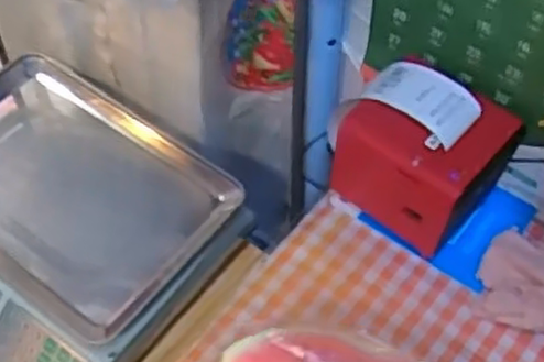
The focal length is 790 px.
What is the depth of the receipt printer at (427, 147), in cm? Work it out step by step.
Edge pixels: (462, 84), (367, 214)
Real span ≈ 15.0 cm
Apparent span = √((462 - 367)² + (214 - 84)²) = 161 px
Depth = focal length · real span / apparent span = 790 · 15.0 / 161 = 73.6 cm
